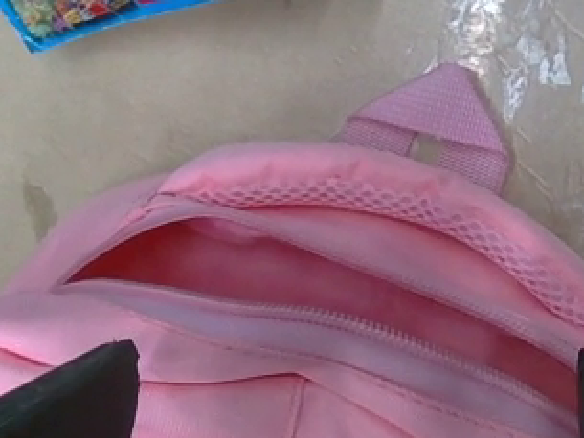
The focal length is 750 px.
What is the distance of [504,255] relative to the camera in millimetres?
191

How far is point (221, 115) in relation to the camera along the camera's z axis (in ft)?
0.942

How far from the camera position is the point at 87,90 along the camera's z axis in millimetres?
308

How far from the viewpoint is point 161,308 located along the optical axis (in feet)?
0.601

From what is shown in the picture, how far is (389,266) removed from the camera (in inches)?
7.84

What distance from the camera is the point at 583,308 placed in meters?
0.184

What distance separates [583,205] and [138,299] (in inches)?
5.74

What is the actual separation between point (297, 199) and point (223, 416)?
0.196 ft

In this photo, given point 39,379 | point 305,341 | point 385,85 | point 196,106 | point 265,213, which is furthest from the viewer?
point 196,106

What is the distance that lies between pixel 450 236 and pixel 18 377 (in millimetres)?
113

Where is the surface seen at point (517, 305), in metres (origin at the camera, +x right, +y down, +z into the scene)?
(0.061, 0.023, 0.195)

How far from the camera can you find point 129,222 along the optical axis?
22.1 cm

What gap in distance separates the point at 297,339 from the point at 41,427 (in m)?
0.076

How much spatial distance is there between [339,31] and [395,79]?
0.026m

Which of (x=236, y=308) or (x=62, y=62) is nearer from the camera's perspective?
(x=236, y=308)

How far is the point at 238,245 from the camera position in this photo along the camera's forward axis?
0.221 meters

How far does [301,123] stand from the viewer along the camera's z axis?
27.5 cm

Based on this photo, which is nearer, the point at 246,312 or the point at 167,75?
the point at 246,312

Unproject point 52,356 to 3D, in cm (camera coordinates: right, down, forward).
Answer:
(-5.5, 3.2, 18.2)

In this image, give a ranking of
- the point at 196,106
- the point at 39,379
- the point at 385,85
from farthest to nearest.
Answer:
1. the point at 196,106
2. the point at 385,85
3. the point at 39,379

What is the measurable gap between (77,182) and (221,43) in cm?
8.5

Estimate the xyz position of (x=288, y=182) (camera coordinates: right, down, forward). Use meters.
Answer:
(-0.001, -0.010, 0.200)

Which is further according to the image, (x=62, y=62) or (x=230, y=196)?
(x=62, y=62)
